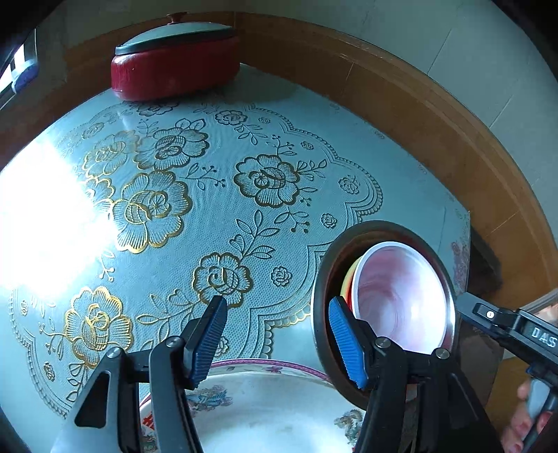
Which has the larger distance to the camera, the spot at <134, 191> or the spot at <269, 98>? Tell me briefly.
The spot at <269, 98> sits farther back.
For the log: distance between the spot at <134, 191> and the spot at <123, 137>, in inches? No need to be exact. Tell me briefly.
6 inches
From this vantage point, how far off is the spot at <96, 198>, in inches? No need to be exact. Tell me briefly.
Estimated at 8 inches.
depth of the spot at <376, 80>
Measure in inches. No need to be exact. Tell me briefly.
The depth is 30 inches.
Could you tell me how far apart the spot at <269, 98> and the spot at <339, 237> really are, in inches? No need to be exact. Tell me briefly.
The distance is about 15 inches.
